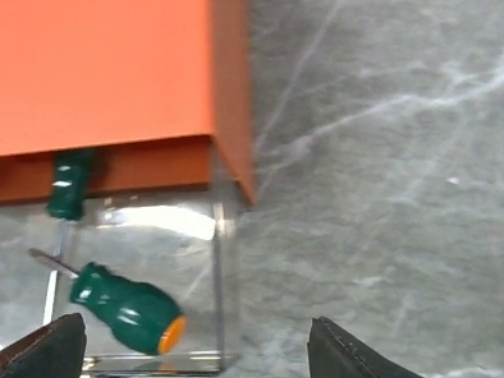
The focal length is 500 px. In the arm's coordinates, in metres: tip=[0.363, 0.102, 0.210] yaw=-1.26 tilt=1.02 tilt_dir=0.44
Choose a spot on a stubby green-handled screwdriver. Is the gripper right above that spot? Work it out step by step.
Stubby green-handled screwdriver: pixel (145, 319)
Going straight down, the gripper lands at: (270, 330)
Error right in the picture: about -0.049 m
Error up in the picture: about 0.005 m
Picture right, in the arm's axes = (cos(yaw), sin(yaw)) = (cos(-1.26), sin(-1.26)) = (0.306, -0.952)
Picture up, in the arm's axes = (-sin(yaw), cos(yaw)) = (0.952, 0.306)
Move = error right * picture right + error up * picture up = -0.049 * (0.306, -0.952) + 0.005 * (0.952, 0.306) = (-0.010, 0.048) m
Goal = tip + move = (0.363, 0.102) + (-0.010, 0.048) = (0.353, 0.150) m
Length of the move = sqrt((-0.010)^2 + 0.048^2) = 0.049 m
Lined up (within 0.02 m)? 0.049 >= 0.02, so no
